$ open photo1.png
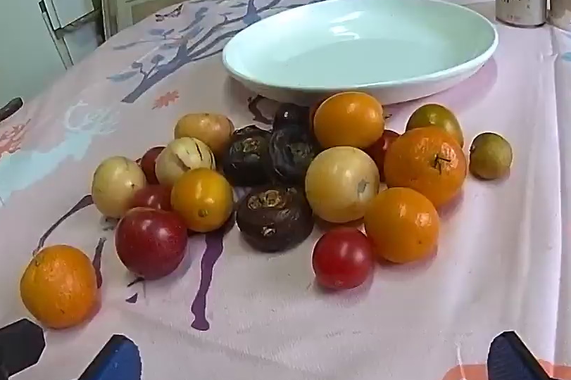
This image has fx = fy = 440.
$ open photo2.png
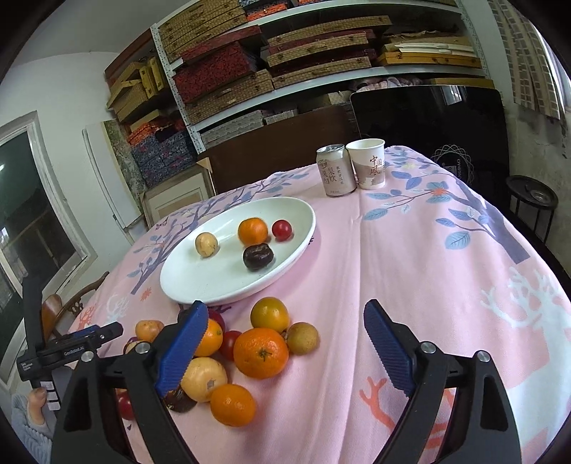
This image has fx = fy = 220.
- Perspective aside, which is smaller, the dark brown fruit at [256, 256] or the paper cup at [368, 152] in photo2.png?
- the dark brown fruit
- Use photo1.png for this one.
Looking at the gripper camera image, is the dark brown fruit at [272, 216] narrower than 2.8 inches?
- yes
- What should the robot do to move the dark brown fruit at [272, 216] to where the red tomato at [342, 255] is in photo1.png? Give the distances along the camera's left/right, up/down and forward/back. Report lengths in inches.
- 1.4 inches to the right, 0.7 inches down, 1.2 inches back
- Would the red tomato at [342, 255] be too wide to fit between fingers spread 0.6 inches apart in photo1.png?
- yes
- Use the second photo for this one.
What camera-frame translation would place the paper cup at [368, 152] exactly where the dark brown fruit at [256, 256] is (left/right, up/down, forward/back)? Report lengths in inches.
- 6.8 inches to the left, 6.7 inches down, 2.0 inches back
